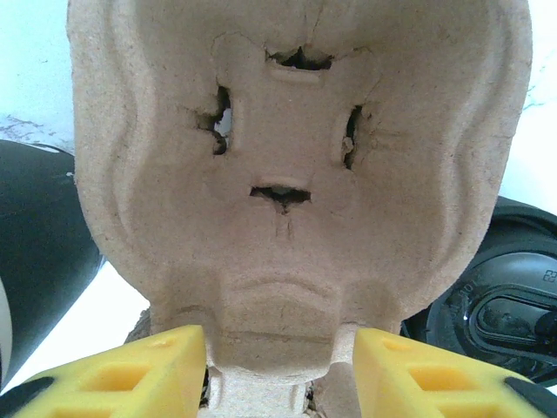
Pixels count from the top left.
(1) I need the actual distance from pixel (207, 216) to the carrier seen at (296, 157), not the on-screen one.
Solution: About 1.5 inches.
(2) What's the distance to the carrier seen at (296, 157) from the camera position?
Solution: About 4.8 inches.
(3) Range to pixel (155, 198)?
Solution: About 3.7 inches.
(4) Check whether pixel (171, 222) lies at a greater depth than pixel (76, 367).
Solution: Yes.
